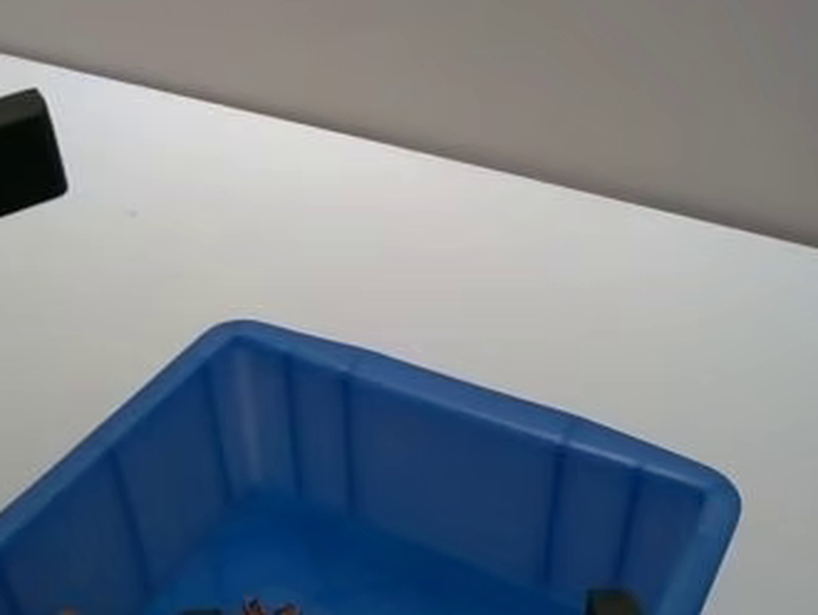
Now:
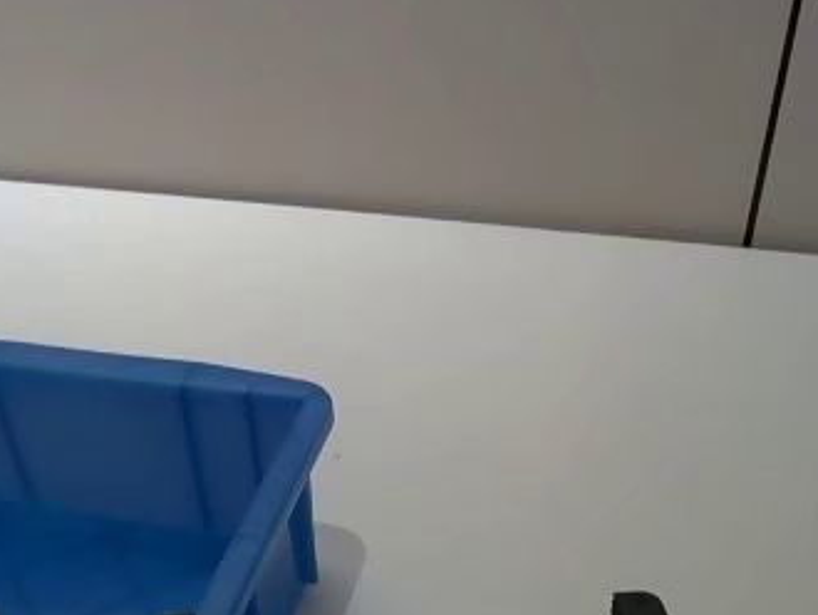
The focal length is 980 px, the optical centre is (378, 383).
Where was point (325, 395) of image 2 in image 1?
[733, 492]
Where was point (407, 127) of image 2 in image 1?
[796, 139]
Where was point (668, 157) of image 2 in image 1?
out of view
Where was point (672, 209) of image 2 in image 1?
out of view
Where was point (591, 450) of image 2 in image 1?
out of view
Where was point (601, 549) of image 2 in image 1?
out of view
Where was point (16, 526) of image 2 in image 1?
[336, 540]
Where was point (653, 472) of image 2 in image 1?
out of view
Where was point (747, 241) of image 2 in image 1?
out of view
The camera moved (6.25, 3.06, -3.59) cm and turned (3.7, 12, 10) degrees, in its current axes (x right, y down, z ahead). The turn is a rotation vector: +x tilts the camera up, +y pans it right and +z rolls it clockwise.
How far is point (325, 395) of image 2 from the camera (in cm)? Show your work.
Same point in image 1: (733, 492)
Lens distortion: small
Corrected for the turn = (733, 492) rotated by (-3.7, -12, -10) degrees = (535, 506)
Parallax in x = 535 - 325 = 210 px
Pixels from centre = 535 - 378 = 157 px
Depth = (focal length · move right - pixels from centre · move ahead) / parallax = (980 · 6.25 - 157 · (-3.59)) / 210 = (6125 - (-563.63)) / 210 = 6688.63 / 210 = 31.9 cm
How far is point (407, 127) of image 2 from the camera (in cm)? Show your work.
Same point in image 1: (796, 139)
Lens distortion: small
Corrected for the turn = (796, 139) rotated by (-3.7, -12, -10) degrees = (528, 171)
Parallax in x = 528 - 407 = 121 px
Pixels from centre = 528 - 378 = 150 px
Depth = (focal length · move right - pixels from centre · move ahead) / parallax = (980 · 6.25 - 150 · (-3.59)) / 121 = (6125 - (-538.5)) / 121 = 6663.5 / 121 = 55.1 cm
